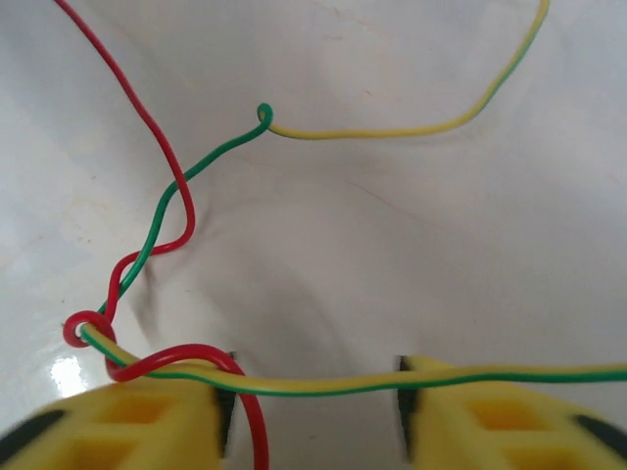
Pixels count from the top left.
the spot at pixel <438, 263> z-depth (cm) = 12.6
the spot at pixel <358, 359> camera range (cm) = 11.4
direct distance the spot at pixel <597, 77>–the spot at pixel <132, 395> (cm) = 19.9
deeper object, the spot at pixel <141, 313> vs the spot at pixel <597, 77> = spot at pixel <597, 77>
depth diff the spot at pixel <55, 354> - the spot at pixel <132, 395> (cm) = 4.4
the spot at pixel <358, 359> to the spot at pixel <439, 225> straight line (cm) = 5.3
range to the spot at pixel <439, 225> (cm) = 13.2
